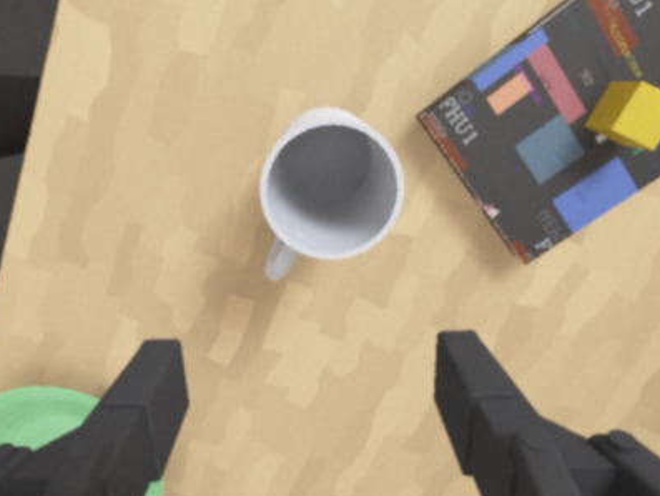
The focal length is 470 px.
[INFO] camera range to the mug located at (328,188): 33.1 centimeters
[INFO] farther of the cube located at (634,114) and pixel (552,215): Pixel (552,215)
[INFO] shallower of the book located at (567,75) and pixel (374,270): The book located at (567,75)
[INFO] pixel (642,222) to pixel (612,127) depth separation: 7.3 centimeters
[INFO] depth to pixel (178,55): 30.2 centimeters
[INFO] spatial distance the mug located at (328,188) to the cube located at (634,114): 18.6 centimeters
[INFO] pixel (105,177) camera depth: 32.6 centimeters
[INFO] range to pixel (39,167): 32.2 centimeters
